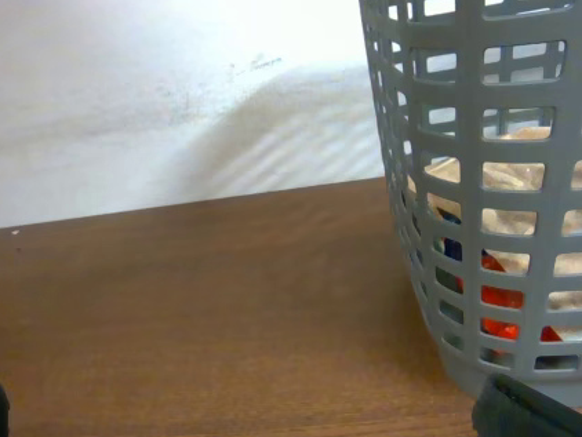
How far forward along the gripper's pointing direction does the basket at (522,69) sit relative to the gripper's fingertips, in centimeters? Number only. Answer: 33.1
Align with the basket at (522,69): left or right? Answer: right
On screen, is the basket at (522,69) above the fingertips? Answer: yes
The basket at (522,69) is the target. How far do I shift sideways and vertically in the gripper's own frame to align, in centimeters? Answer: right: 22.2, up: 3.9
